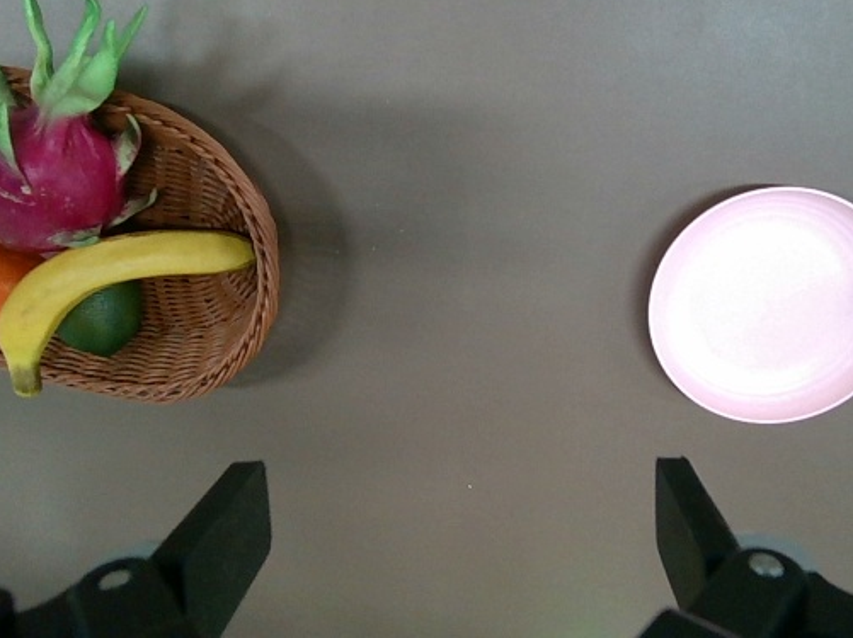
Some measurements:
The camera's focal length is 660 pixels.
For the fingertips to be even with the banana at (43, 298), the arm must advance 300 mm.
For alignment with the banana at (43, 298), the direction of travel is left.
